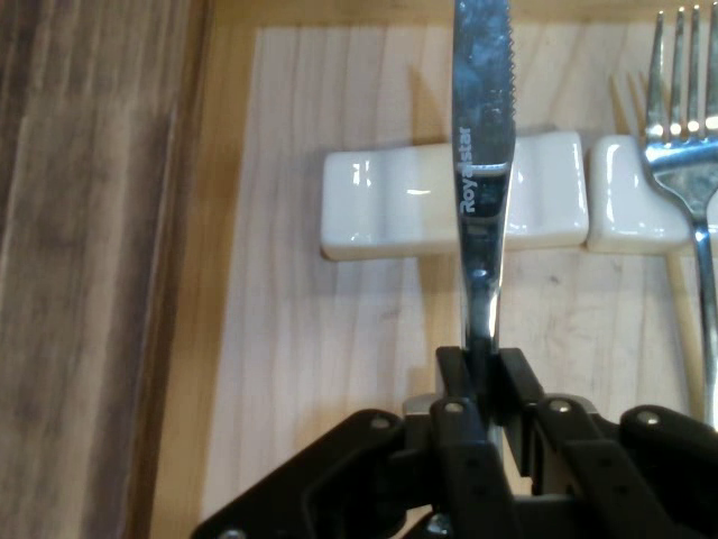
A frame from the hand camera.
Distance from the knife at [484, 167] to the surface at [659, 79], in cm? Tell me briefly.
Answer:
It comes to 13.6 cm.
what depth is the surface at [390, 87] at
Measure in cm. Tell me briefly.
Answer:
That's 29.9 cm.
Between the surface at [537, 153] and the knife at [484, 167], which is nearer the lens? Tell me briefly.
Answer:
The knife at [484, 167], by the look of it.
Tell me: the surface at [682, 400] or the surface at [485, 505], which is nearer the camera? Tell me briefly.
Answer:
I'd say the surface at [485, 505].
what is distance of the surface at [659, 79] to the camera
Measure in cm. Tell me briefly.
Answer:
Depth: 25.6 cm.
I want to know how far the surface at [264, 151] is from the camera. Measure in cm. Tell me briefly.
Answer:
That's 30.6 cm.
